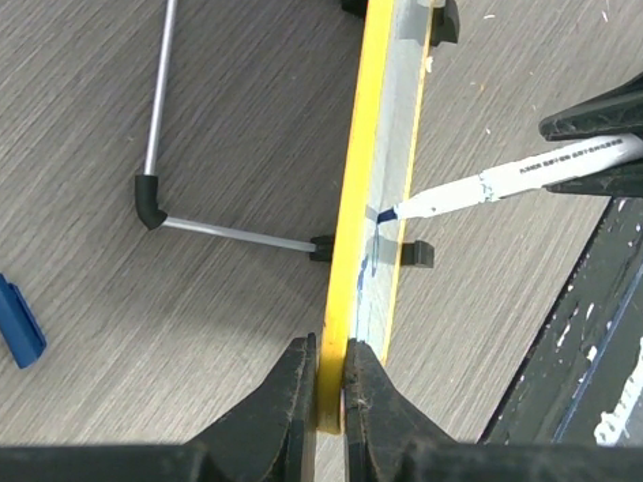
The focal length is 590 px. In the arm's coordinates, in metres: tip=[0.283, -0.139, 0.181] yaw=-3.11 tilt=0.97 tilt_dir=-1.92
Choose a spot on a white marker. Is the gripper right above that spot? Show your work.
White marker: at (587, 157)
Going straight down, the gripper lands at: (171, 318)
Offset right in the picture ~ 0.080 m
Offset up in the picture ~ 0.056 m
Picture right, in the arm's axes = (cos(yaw), sin(yaw)) = (cos(-3.11), sin(-3.11)) = (-1.000, -0.032)
Picture up, in the arm's axes = (-sin(yaw), cos(yaw)) = (0.032, -1.000)
Move = offset right * picture right + offset up * picture up = 0.080 * (-1.000, -0.032) + 0.056 * (0.032, -1.000) = (-0.078, -0.059) m
Goal = tip + move = (0.283, -0.139) + (-0.078, -0.059) = (0.205, -0.198) m
Length of the move = sqrt((-0.078)**2 + (-0.059)**2) = 0.098 m
Lined up (within 0.02 m)? 0.098 >= 0.02, so no
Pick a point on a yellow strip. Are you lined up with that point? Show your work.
Yellow strip: at (373, 44)
Going straight down, the gripper lands at: (171, 318)
Offset right in the picture ~ 0.002 m
Offset up in the picture ~ 0.072 m
Picture right, in the arm's axes = (cos(yaw), sin(yaw)) = (cos(-3.11), sin(-3.11)) = (-1.000, -0.032)
Picture up, in the arm's axes = (-sin(yaw), cos(yaw)) = (0.032, -1.000)
Move = offset right * picture right + offset up * picture up = 0.002 * (-1.000, -0.032) + 0.072 * (0.032, -1.000) = (0.000, -0.072) m
Goal = tip + move = (0.283, -0.139) + (0.000, -0.072) = (0.283, -0.211) m
Length of the move = sqrt(0.000**2 + (-0.072)**2) = 0.072 m
Lined up (within 0.02 m)? 0.072 >= 0.02, so no
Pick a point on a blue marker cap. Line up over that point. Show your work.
Blue marker cap: at (6, 302)
Going straight down, the gripper lands at: (171, 318)
Offset right in the picture ~ -0.073 m
Offset up in the picture ~ 0.009 m
Picture right, in the arm's axes = (cos(yaw), sin(yaw)) = (cos(-3.11), sin(-3.11)) = (-1.000, -0.032)
Picture up, in the arm's axes = (-sin(yaw), cos(yaw)) = (0.032, -1.000)
Move = offset right * picture right + offset up * picture up = -0.073 * (-1.000, -0.032) + 0.009 * (0.032, -1.000) = (0.073, -0.007) m
Goal = tip + move = (0.283, -0.139) + (0.073, -0.007) = (0.356, -0.146) m
Length of the move = sqrt(0.073**2 + (-0.007)**2) = 0.073 m
Lined up already (within 0.02 m)? 0.073 >= 0.02, so no
